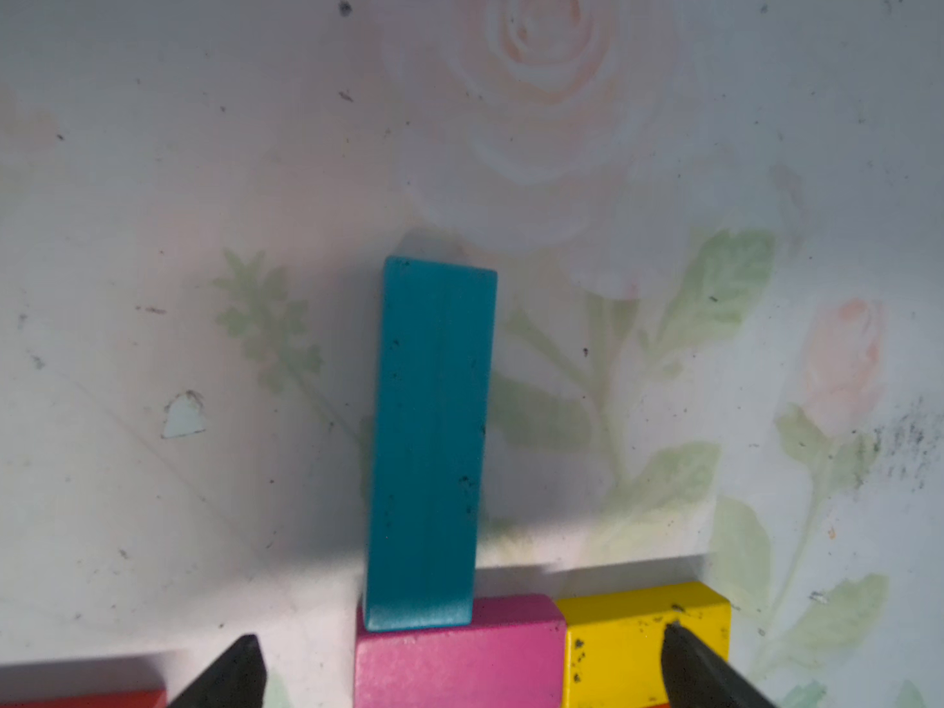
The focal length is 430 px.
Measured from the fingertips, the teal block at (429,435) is 0.045m away.
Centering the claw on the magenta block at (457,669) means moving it 0.002m to the right and 0.029m down.
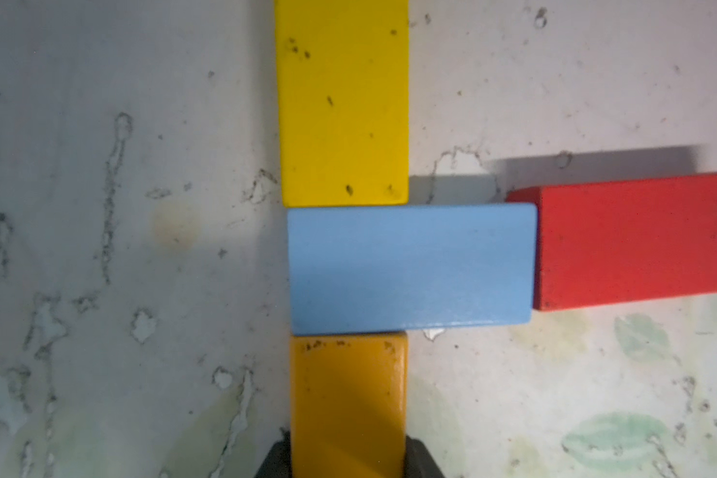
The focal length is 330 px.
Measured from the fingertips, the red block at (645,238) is 0.092m away.
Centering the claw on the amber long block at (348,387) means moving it 0.000m to the left and 0.027m up.
